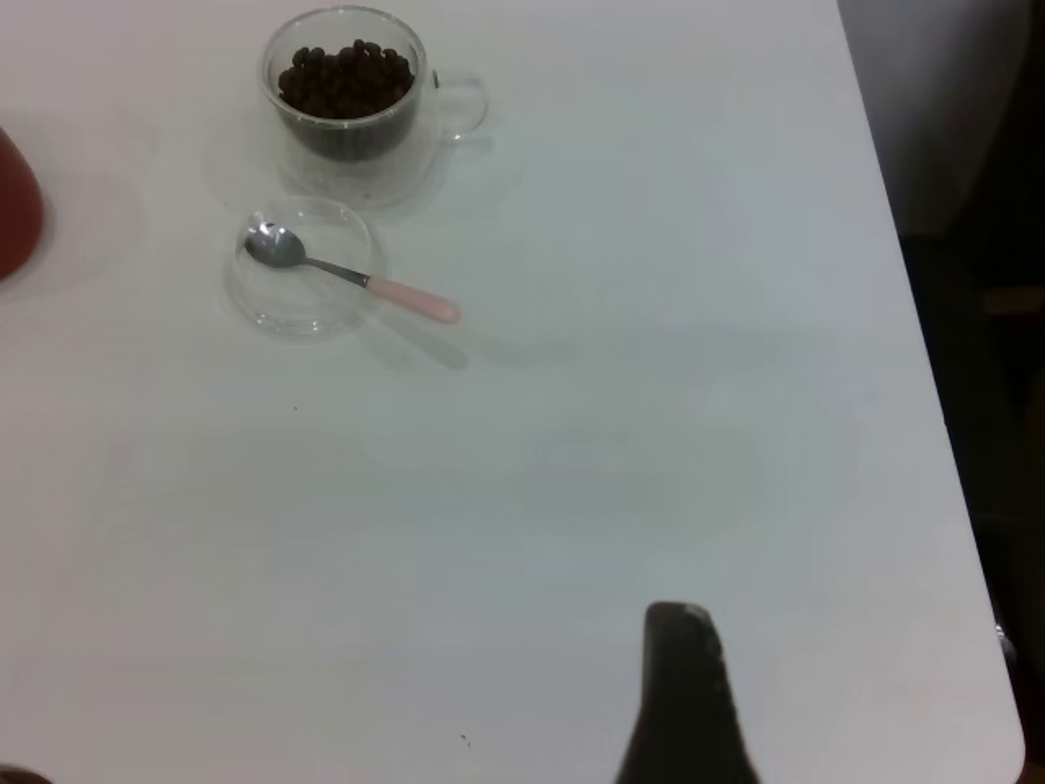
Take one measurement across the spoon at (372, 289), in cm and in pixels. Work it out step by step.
True span: about 12.3 cm
Edges: (249, 235), (446, 322)
Span in the image = sqrt((446 - 249)^2 + (322 - 235)^2) = 215 px
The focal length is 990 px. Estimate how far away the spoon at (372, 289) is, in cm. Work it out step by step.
Depth = focal length * true span / span in the image = 990 * 12.3 / 215 = 56.6 cm
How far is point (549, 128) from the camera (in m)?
0.599
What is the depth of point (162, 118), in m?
0.592
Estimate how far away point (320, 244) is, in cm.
55.5
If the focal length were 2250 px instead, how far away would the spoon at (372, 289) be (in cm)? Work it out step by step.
Depth = focal length * true span / span in the image = 2250 * 12.3 / 215 = 128.7 cm
